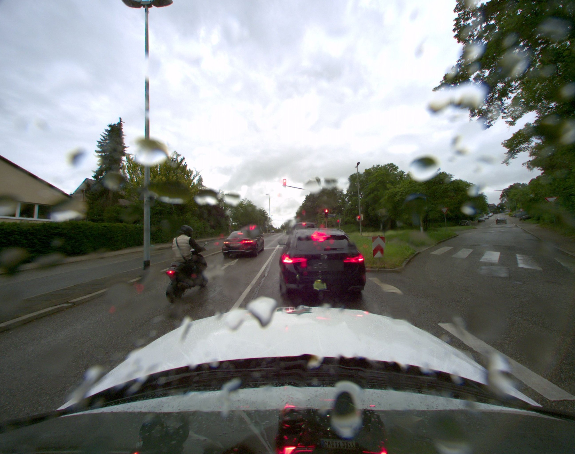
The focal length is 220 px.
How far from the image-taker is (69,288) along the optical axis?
18.3 feet

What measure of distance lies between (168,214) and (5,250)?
1493 cm

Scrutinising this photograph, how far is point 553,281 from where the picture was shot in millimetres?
5259

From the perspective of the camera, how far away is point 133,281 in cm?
621

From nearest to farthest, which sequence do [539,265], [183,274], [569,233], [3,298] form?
[183,274]
[3,298]
[539,265]
[569,233]

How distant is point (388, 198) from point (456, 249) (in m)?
8.57

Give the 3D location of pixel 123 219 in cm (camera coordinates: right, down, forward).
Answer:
(-1778, -69, 2280)

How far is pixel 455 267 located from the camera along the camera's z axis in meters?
7.21

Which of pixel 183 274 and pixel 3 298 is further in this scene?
pixel 3 298

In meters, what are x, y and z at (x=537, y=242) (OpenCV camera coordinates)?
(15.07, 1.00, 13.19)

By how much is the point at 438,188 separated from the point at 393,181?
25148 mm

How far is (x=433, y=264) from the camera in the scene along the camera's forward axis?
26.0ft

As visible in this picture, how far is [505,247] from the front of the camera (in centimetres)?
1156

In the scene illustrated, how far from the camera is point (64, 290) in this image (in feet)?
17.3

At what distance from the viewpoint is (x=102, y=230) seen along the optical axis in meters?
16.3

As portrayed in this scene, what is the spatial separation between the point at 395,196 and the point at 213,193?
34.7 m

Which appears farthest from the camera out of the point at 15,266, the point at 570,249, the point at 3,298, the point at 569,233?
the point at 569,233

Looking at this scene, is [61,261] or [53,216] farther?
[53,216]

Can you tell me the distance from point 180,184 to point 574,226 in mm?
34065

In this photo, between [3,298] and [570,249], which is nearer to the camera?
[3,298]

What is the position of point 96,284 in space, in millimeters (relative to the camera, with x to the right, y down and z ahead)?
(-5338, 1582, 5890)

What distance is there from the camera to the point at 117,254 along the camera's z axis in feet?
50.7

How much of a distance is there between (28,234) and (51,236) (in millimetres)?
1078
